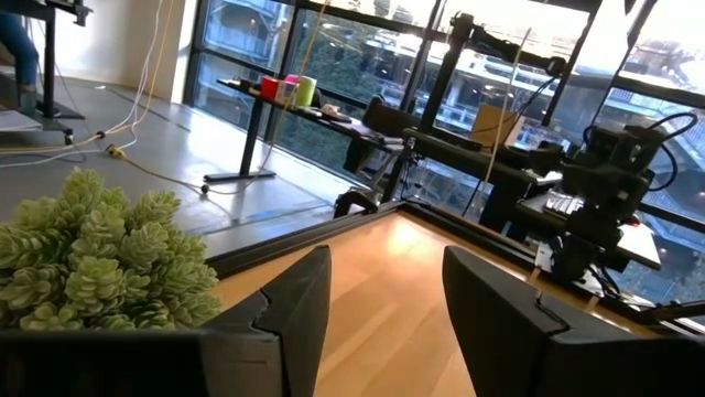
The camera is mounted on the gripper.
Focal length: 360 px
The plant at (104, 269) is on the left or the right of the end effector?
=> left
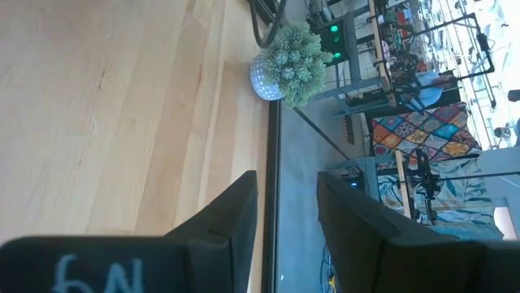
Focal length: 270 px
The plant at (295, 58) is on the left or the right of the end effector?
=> right
